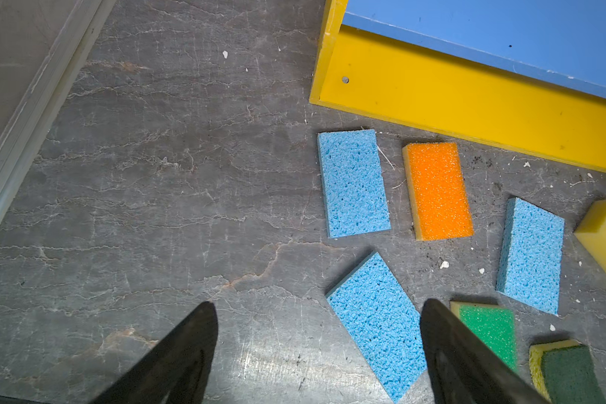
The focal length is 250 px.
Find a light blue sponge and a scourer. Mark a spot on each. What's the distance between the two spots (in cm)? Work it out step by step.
Light blue sponge: at (529, 269), depth: about 31.8 cm
Scourer: at (434, 177), depth: about 31.8 cm
Difference across the image: about 16.3 cm
Depth difference = 31.8 - 31.8 = 0.0 cm
Straight-line distance = sqrt(difference across the image^2 + depth difference^2) = sqrt(16.3^2 + 0.0^2) = 16.3 cm
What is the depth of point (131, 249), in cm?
26.6
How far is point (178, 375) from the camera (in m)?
0.071
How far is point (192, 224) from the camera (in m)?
0.281
